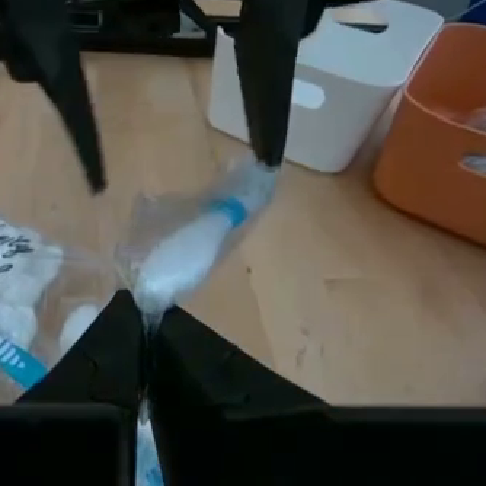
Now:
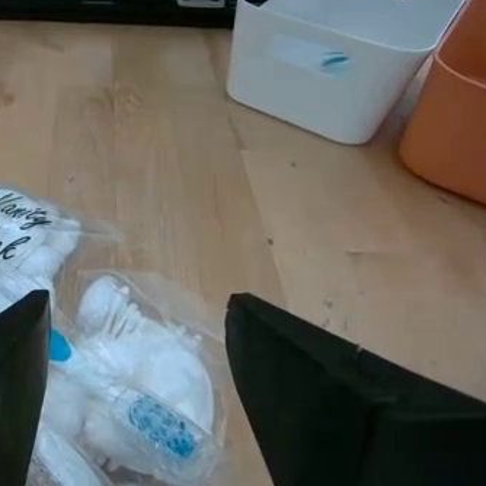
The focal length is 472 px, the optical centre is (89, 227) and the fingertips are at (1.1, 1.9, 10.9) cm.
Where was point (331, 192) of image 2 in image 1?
[307, 220]
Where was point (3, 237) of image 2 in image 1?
out of view
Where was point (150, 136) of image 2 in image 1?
[133, 163]
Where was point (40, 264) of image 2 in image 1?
[21, 292]
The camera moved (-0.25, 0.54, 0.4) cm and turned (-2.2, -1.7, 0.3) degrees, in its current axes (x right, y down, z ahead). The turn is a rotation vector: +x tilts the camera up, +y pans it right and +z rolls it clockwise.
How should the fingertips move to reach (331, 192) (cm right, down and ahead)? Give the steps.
Match in image 1: (307, 220)
Lens distortion: small
With the camera's turn undone = (307, 220) rotated by (2.2, 1.7, -0.3) degrees = (324, 200)
Shift in y = 200 − 192 = 8 px, too small to triangulate
Estimated depth ≈ 32.2 cm
Right of the camera = (x − centre x) × depth ÷ focal length = (331 − 89) × 32.2 ÷ 472 = 16.5 cm
Down from the camera = (y − centre y) × depth ÷ focal length = (192 − 227) × 32.2 ÷ 472 = -2.4 cm
From the fingertips = (right, down, depth) − fingertips = (16.5, -2.4, 32.2) − (1.1, 1.9, 10.9) = (15.4, -4.3, 21.3) cm
Between the fingers? no
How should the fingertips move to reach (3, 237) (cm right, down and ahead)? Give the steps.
Match in image 1: out of view, so can't triangulate
Estimated depth ≈ 25.4 cm
Right of the camera = (x − centre x) × depth ÷ focal length = (3 − 89) × 25.4 ÷ 472 = -4.6 cm
Down from the camera = (y − centre y) × depth ÷ focal length = (237 − 227) × 25.4 ÷ 472 = 0.5 cm
From the fingertips = (right, down, depth) − fingertips = (-4.6, 0.5, 25.4) − (1.1, 1.9, 10.9) = (-5.7, -1.4, 14.5) cm
Between the fingers? no
